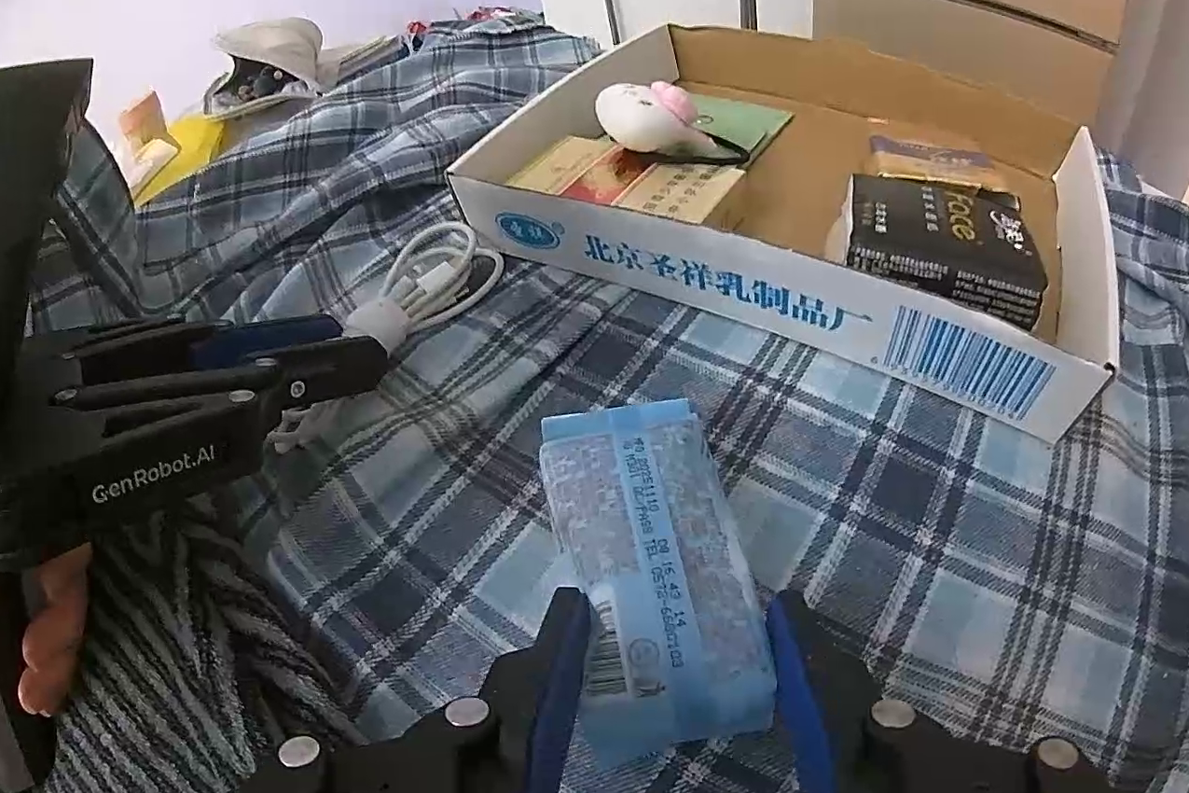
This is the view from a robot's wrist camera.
**2 inches: is the light blue tissue pack located at (681, 657) wider than that? True or false?**
False

**how far is the blue plaid cloth located at (1064, 615) from the light blue tissue pack located at (681, 657) in real life
Use inches.**
4.3

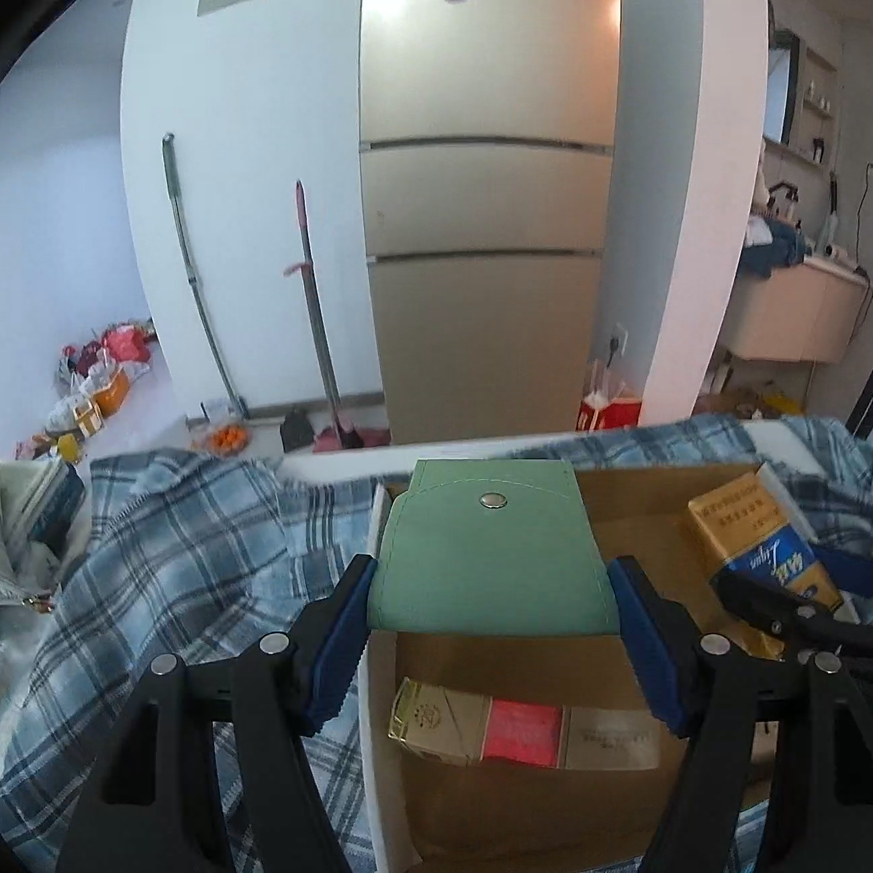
**1 inch: is the green pouch wider than that? True or false?**
True

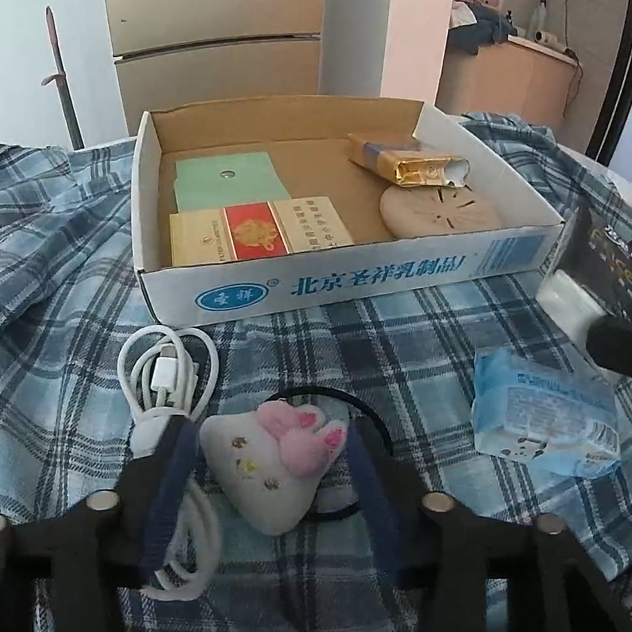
**0.83 inches: is the small plush toy wider than that? True or false?**
True

